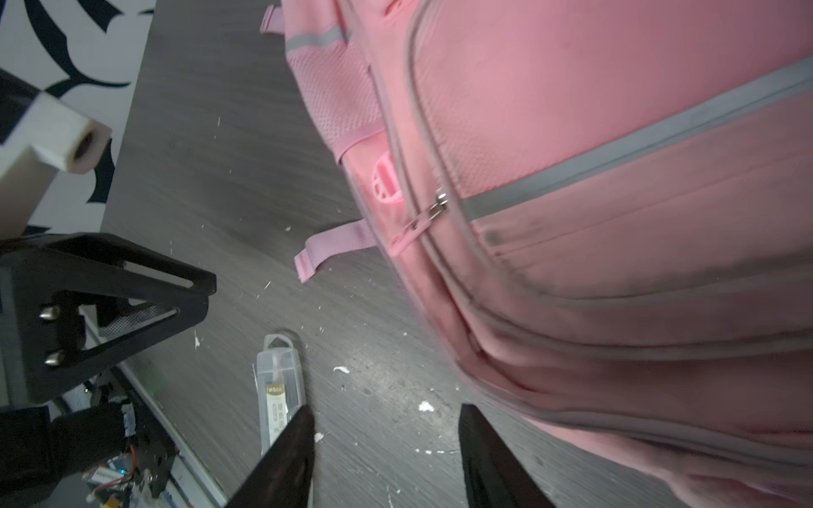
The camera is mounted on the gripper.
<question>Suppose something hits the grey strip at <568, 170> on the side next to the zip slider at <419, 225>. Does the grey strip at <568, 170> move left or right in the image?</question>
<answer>Right.</answer>
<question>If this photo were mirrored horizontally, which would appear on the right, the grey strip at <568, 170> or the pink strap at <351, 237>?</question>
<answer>The pink strap.</answer>
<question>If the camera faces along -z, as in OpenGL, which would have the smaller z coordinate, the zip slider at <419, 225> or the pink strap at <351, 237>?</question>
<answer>The pink strap.</answer>
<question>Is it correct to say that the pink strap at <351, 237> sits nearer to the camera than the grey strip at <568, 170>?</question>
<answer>No.</answer>
